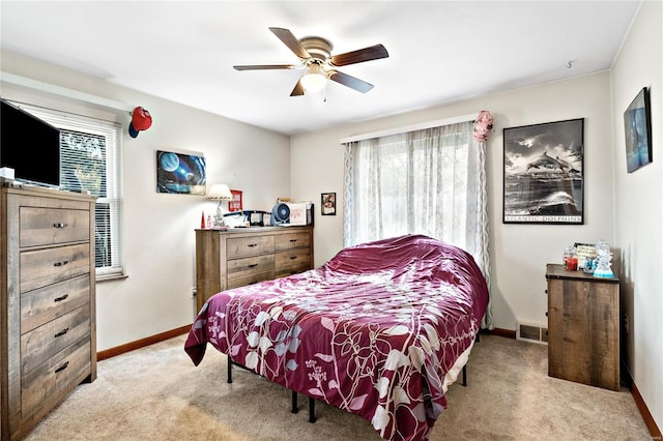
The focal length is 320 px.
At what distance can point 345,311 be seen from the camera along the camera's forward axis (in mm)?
2043

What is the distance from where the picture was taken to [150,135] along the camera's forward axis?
3.39 m

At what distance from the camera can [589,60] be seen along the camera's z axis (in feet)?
8.89

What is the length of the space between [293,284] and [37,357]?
1754mm

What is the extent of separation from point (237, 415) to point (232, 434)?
7.2 inches

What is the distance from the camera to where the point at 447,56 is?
2.63 meters

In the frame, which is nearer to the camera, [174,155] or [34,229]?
[34,229]

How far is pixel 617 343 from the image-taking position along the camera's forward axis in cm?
229

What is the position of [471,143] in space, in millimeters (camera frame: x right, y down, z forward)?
(1542, -848, 3545)

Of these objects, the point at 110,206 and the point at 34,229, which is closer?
the point at 34,229

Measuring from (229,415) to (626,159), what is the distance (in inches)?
133

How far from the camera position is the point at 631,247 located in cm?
235

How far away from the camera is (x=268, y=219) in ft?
14.4

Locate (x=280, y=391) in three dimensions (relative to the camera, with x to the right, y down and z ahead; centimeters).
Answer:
(-37, 125, 236)

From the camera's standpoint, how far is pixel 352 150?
4.43 m

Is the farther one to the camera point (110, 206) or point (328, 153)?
point (328, 153)

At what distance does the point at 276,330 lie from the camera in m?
2.05

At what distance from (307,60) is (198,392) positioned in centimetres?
257

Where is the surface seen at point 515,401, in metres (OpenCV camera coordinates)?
(1.25, 1.23, 2.19)

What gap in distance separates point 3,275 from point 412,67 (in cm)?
318

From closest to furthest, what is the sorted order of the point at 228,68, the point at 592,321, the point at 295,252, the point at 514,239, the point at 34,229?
the point at 34,229
the point at 592,321
the point at 228,68
the point at 514,239
the point at 295,252

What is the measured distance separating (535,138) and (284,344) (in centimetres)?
306

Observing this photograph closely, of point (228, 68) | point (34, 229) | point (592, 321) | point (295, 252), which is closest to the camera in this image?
point (34, 229)
